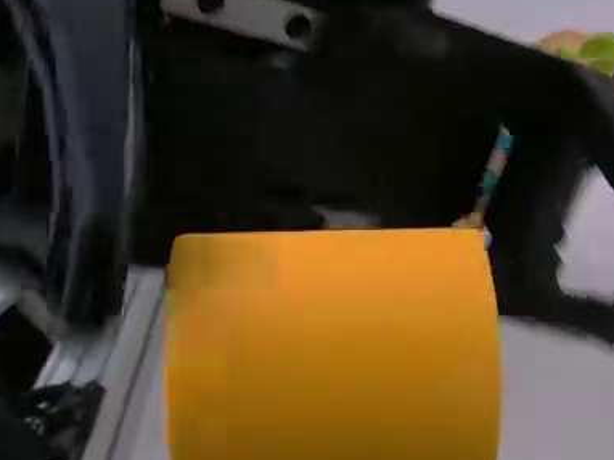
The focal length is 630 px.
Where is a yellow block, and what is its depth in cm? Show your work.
Pixel: (333, 362)
Endpoints: (168, 439), (499, 430)
Apparent size = sqrt((499 - 168)^2 + (439 - 430)^2) = 331 px
Real size ≈ 3.4 cm
Depth = focal length * real size / apparent size = 630 * 3.4 / 331 = 6.5 cm
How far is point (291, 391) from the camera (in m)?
0.06
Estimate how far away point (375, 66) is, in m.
0.14
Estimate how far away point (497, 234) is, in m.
0.16
